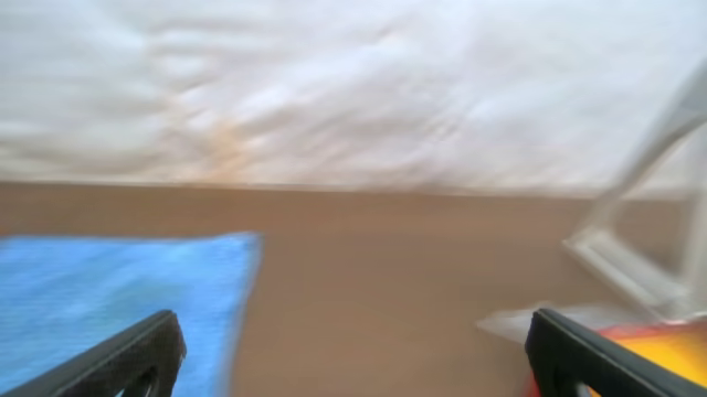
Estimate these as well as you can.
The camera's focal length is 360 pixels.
Operator: What's the approach-axis offset to the tip box located at (657, 344) from the fingertips?
Robot: 0.136 meters
Operator: What's the approach-axis offset to the cloth located at (111, 292) from the fingertips?
Robot: 0.190 meters
Operator: Aligning with the tip box located at (657, 344). Lateral correction? Vertical correction?
Robot: 0.229 meters to the right, 0.144 meters down
